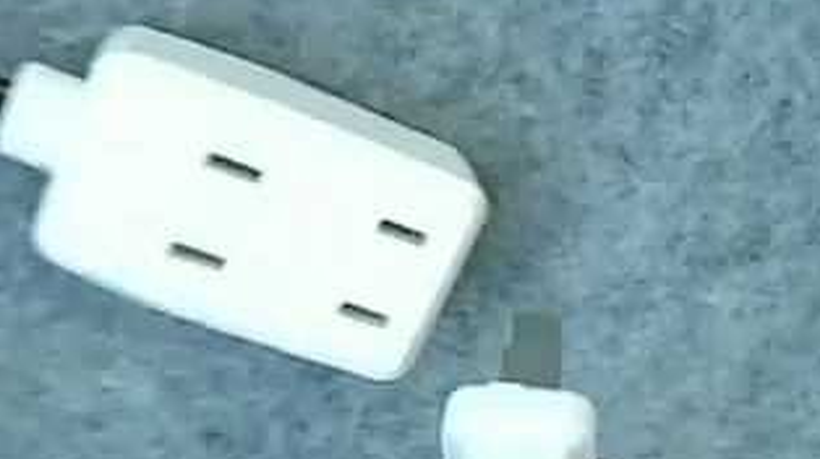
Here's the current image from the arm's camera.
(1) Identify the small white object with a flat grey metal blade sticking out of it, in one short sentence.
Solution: It is a power plug.
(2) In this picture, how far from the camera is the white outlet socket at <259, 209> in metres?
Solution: roughly 0.142m
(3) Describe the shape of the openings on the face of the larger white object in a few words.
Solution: Narrow rectangular slots
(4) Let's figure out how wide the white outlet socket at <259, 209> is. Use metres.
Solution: roughly 0.032m
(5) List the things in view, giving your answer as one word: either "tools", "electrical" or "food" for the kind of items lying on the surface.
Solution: electrical
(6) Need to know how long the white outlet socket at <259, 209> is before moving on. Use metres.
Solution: roughly 0.056m
